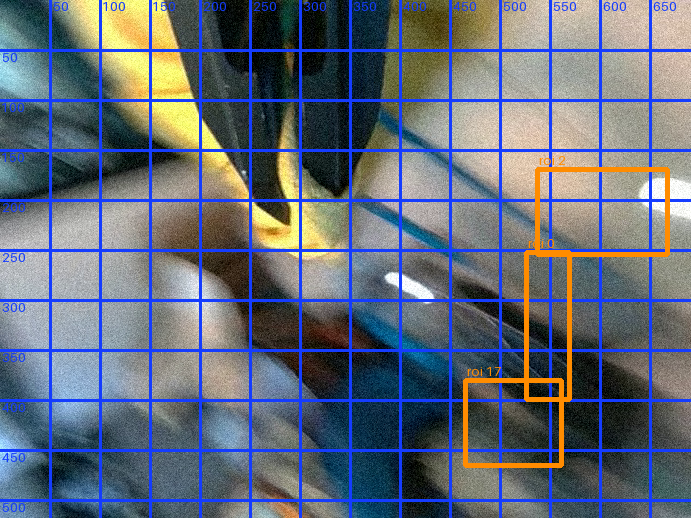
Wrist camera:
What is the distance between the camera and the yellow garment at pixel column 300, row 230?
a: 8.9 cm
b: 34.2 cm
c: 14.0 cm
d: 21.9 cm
a
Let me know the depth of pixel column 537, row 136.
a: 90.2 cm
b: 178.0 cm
a
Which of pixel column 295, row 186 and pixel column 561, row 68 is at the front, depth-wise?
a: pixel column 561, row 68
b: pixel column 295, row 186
b
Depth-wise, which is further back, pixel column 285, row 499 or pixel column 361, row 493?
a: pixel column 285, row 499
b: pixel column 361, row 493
a
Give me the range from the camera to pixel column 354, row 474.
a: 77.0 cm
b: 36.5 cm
a
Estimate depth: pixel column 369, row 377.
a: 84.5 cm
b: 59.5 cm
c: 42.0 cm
a
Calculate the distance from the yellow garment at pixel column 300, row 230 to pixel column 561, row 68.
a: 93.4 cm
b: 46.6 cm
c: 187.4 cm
a
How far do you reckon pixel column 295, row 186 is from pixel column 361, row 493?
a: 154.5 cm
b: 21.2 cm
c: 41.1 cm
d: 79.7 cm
d
